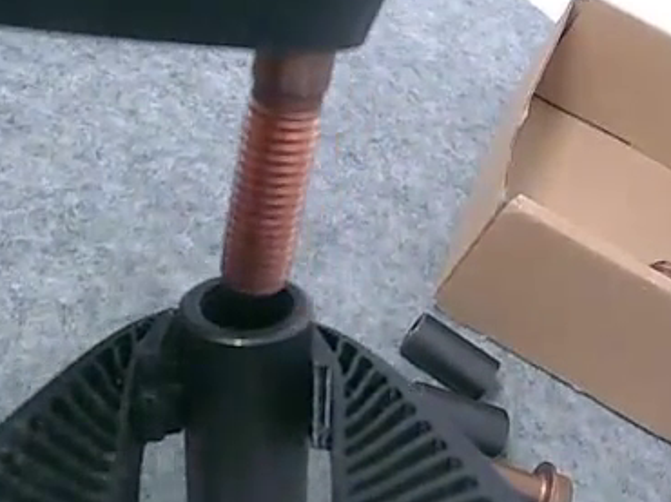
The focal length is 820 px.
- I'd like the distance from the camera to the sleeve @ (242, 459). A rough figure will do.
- Estimated at 12 centimeters.
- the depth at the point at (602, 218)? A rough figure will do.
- Roughly 42 centimeters from the viewpoint.
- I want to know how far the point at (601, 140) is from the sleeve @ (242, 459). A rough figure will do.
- Just about 39 centimeters.
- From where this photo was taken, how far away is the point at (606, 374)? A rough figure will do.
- The point at (606, 374) sits about 33 centimeters away.
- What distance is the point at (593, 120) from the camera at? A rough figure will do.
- Roughly 47 centimeters from the viewpoint.
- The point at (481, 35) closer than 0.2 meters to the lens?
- no
